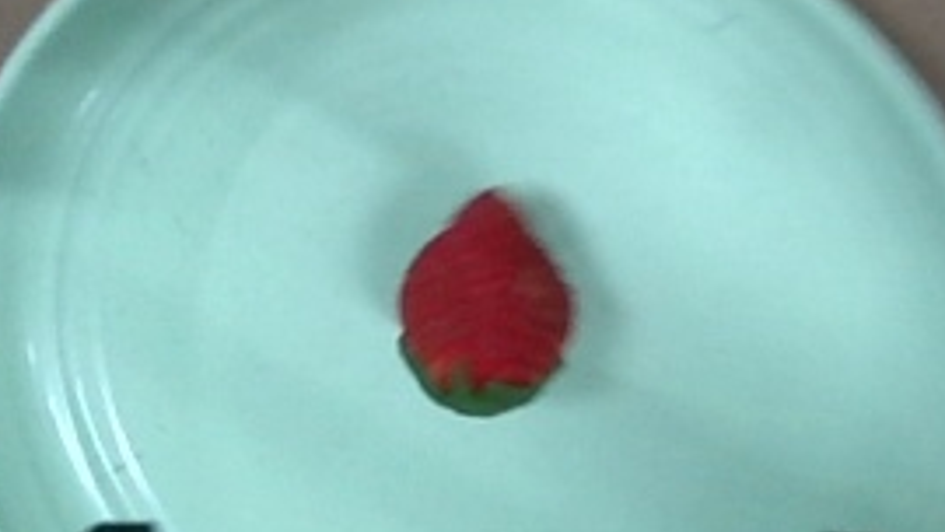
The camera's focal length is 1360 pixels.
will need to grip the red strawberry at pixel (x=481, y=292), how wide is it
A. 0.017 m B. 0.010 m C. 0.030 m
C. 0.030 m
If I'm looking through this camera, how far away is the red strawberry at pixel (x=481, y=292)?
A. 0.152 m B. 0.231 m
B. 0.231 m
